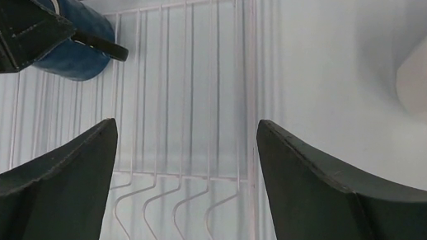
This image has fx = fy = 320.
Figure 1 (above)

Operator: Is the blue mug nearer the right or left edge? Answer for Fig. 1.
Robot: Left
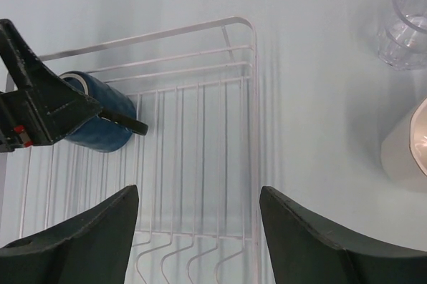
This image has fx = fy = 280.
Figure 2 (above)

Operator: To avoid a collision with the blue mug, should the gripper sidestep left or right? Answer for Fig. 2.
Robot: Right
